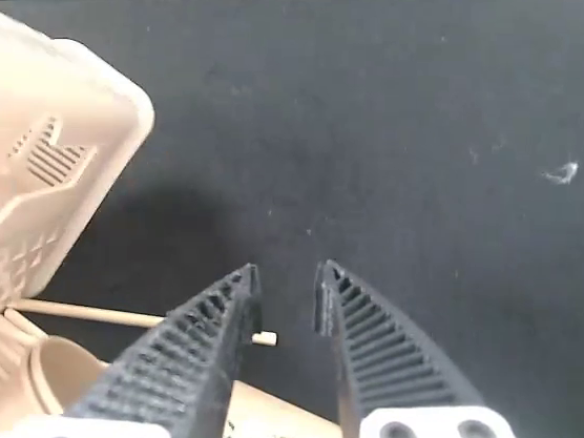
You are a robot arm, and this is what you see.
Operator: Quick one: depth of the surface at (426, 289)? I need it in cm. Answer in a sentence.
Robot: The camera is 27.4 cm from the surface at (426, 289).
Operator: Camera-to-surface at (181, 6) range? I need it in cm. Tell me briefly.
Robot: Maybe 39.2 cm.
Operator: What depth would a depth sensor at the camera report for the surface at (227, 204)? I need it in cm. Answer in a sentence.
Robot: The depth is 30.6 cm.
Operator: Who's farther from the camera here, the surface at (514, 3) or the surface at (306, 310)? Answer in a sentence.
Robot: The more distant is the surface at (514, 3).
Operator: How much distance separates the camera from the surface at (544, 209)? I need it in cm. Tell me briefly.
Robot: Roughly 29.2 cm from the viewpoint.
